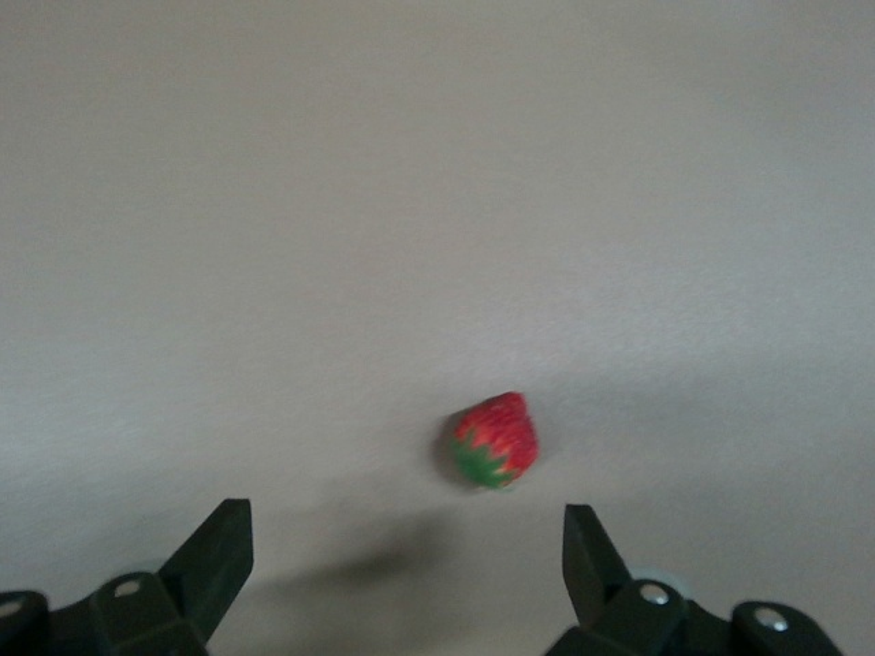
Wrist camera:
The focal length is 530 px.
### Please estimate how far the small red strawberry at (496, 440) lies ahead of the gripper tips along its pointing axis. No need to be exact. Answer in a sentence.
The along-axis distance from the fingertips to the small red strawberry at (496, 440) works out to 2 centimeters.

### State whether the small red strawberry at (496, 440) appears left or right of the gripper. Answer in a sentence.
To bring the tool in line with the small red strawberry at (496, 440), nudge it right.

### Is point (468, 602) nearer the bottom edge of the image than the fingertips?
Yes.

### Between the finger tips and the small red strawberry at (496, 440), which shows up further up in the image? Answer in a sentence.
In the image, the small red strawberry at (496, 440) appears further up.

